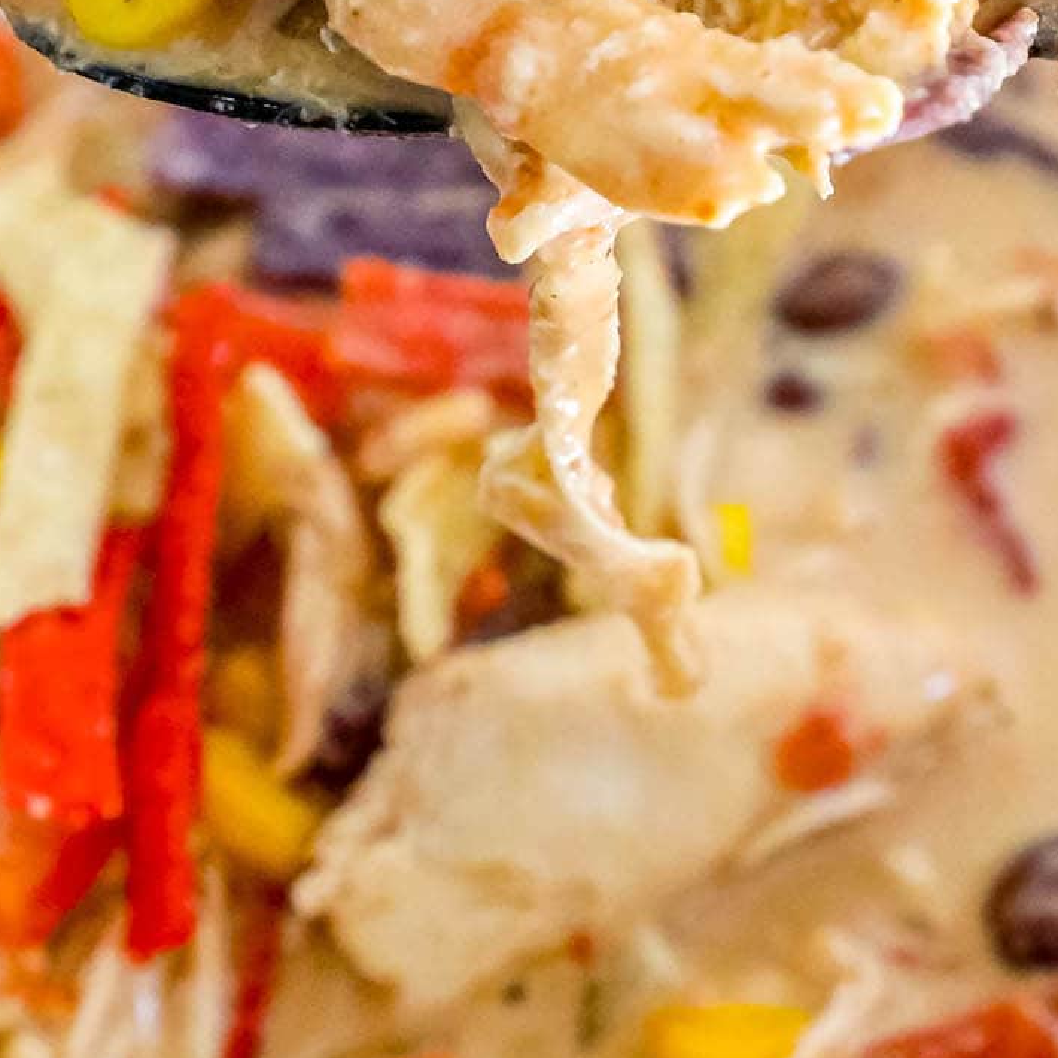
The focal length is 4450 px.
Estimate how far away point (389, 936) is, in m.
0.233
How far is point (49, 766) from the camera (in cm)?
23.3
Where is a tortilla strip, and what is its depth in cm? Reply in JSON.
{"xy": [61, 386], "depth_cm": 24.2}
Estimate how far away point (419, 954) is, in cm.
23.3
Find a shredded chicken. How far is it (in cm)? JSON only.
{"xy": [598, 775], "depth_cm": 23.7}
